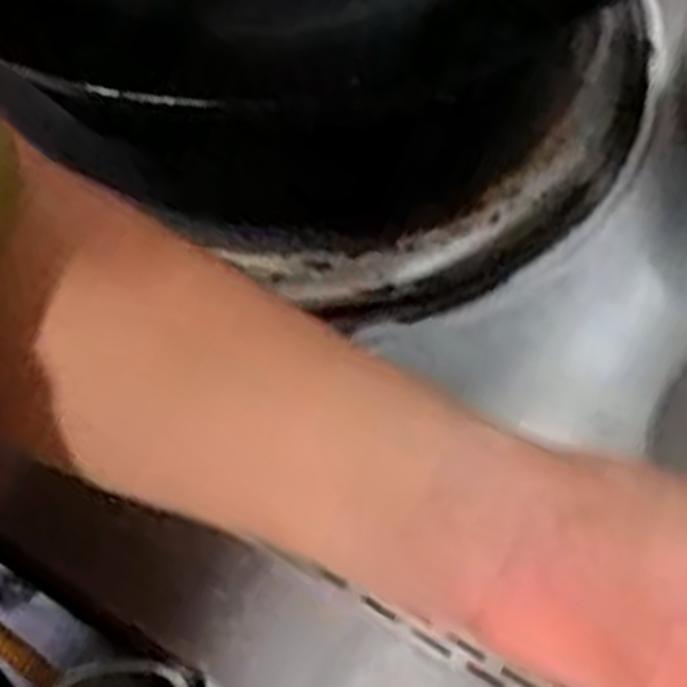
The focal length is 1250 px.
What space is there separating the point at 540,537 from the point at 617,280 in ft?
1.535

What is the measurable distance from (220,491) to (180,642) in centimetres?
19.1

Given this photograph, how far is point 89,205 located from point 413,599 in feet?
0.524

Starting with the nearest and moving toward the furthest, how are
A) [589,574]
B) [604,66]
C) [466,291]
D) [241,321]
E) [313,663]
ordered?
[589,574]
[241,321]
[313,663]
[466,291]
[604,66]

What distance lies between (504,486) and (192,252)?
0.126 meters

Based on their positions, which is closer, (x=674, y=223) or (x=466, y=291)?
(x=466, y=291)

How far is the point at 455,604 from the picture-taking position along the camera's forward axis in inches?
13.38

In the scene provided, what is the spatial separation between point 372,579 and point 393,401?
5.1 cm

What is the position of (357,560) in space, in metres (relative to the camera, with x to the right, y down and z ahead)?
(0.004, 0.061, 0.352)

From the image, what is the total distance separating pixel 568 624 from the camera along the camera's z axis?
325mm

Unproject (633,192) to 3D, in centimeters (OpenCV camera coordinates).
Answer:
(17.5, -9.2, 77.2)

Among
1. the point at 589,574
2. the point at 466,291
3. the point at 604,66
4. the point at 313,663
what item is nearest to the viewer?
the point at 589,574

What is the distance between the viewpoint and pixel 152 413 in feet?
1.200

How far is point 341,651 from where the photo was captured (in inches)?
20.62

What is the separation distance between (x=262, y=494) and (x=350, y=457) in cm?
3.1

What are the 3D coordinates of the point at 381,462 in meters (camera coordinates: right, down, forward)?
(0.010, 0.032, 0.340)

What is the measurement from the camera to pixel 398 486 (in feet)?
1.111

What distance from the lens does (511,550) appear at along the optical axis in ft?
1.066

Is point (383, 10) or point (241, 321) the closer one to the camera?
point (241, 321)

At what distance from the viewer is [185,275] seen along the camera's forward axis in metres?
0.378

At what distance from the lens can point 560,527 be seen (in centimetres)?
31.5

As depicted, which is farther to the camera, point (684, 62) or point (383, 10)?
point (684, 62)

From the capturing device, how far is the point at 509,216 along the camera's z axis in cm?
65.2
